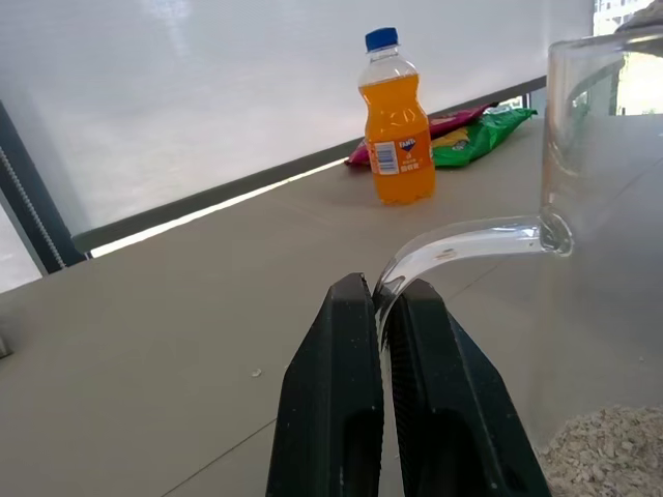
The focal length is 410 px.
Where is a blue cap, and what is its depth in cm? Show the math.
Location: (385, 36)
Opposite edges: (366, 42), (397, 34)
Size in the image = √((397 − 366)² + (42 − 34)²) = 32 px
Physical size ≈ 2.9 cm
Distance from the camera = focal length × physical size / size in the image = 410 × 2.9 / 32 = 37.2 cm
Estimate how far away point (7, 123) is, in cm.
53.9
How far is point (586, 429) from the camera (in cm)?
13.6
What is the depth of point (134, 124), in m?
0.619
